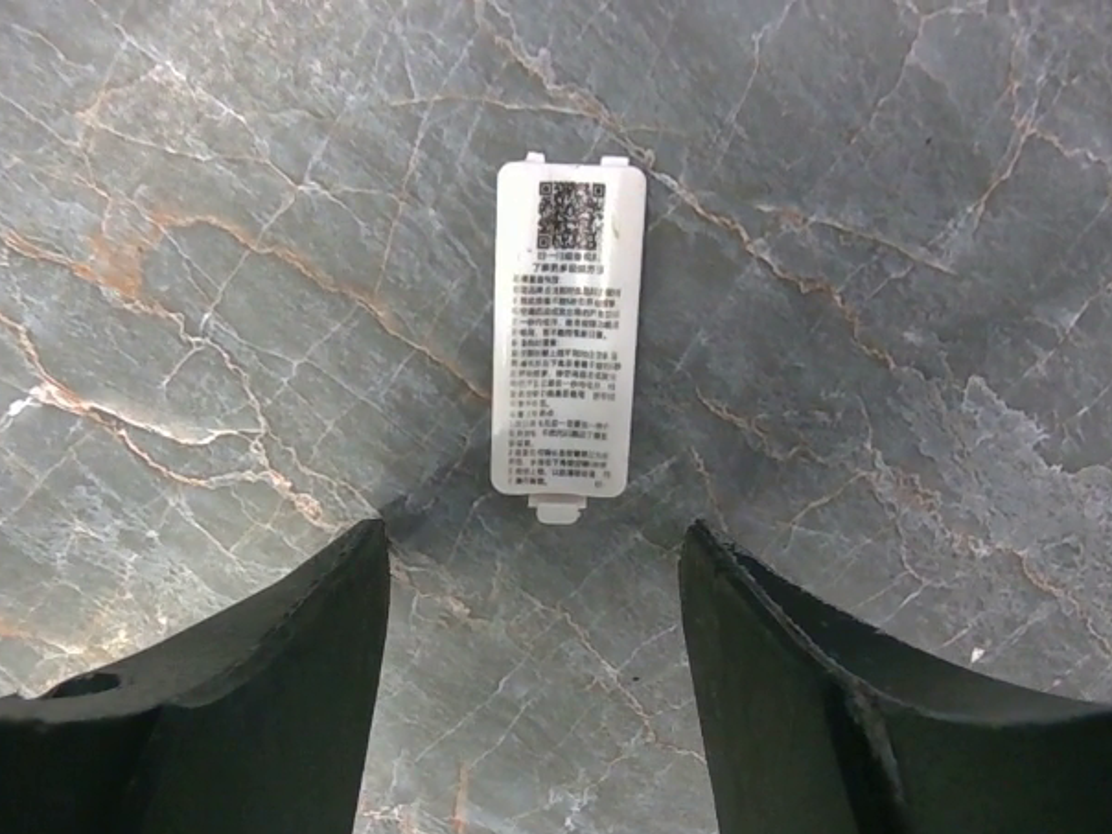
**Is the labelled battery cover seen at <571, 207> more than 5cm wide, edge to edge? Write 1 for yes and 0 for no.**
0

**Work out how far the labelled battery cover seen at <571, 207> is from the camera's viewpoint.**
12.9cm

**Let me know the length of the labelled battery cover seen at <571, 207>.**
6.2cm

